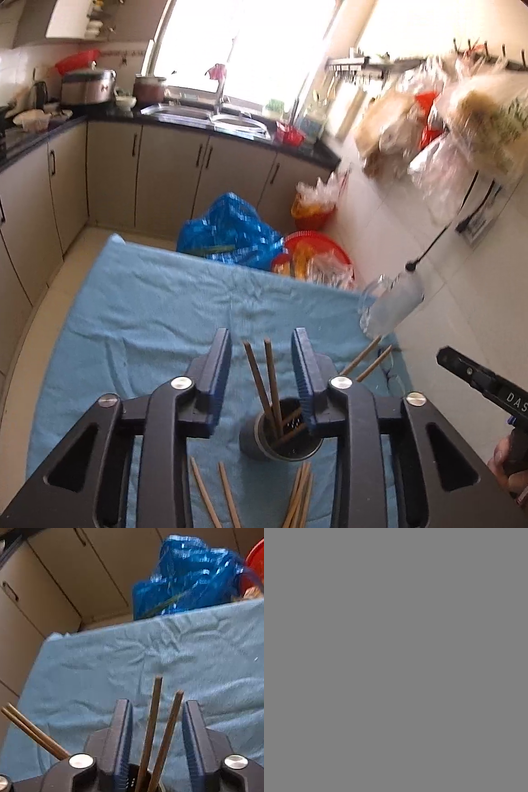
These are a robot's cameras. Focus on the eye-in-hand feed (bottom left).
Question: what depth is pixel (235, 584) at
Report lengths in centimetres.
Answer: 66.5 centimetres

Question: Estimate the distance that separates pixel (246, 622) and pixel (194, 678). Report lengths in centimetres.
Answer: 13.4 centimetres

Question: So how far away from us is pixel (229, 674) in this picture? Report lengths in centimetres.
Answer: 39.9 centimetres

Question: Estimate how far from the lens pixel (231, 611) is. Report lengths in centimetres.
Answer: 46.8 centimetres

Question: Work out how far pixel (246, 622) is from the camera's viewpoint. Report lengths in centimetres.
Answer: 44.0 centimetres

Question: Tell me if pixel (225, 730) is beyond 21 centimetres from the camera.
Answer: yes

